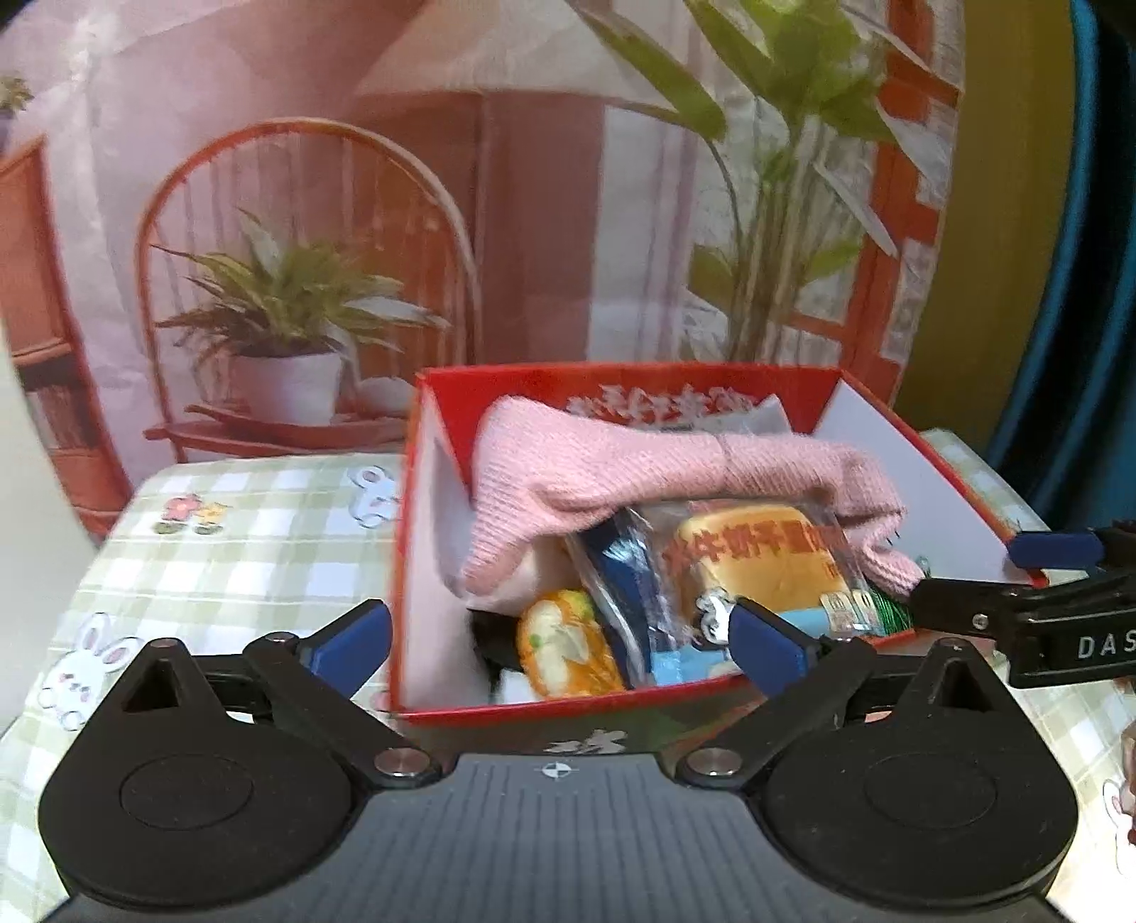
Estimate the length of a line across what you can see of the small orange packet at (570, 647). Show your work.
Real span ≈ 3.5 cm
Edges: (522, 668), (603, 634)
Span in pixels = √((603 - 522)² + (668 - 634)²) = 88 px
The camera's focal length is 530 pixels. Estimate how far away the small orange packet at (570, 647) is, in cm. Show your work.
Distance = focal length × real span / span in pixels = 530 × 3.5 / 88 = 21.1 cm
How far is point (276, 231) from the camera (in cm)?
44.3
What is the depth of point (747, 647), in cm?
11.7
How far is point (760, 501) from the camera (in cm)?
23.7
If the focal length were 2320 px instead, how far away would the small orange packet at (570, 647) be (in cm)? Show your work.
Distance = focal length × real span / span in pixels = 2320 × 3.5 / 88 = 92.3 cm
